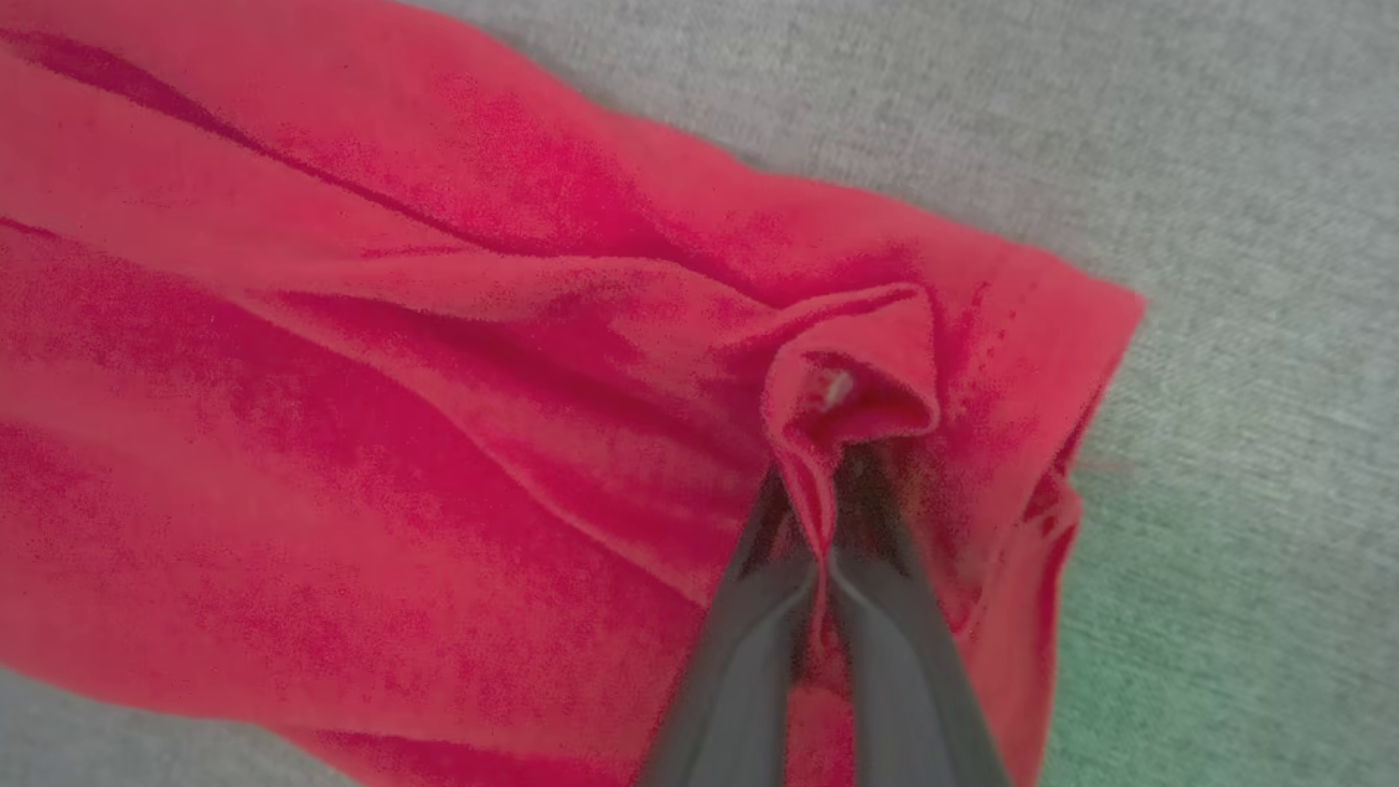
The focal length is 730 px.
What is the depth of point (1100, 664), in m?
0.107
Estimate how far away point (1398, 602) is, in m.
0.104
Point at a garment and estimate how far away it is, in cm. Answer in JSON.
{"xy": [366, 341], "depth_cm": 11.1}
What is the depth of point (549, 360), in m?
0.110
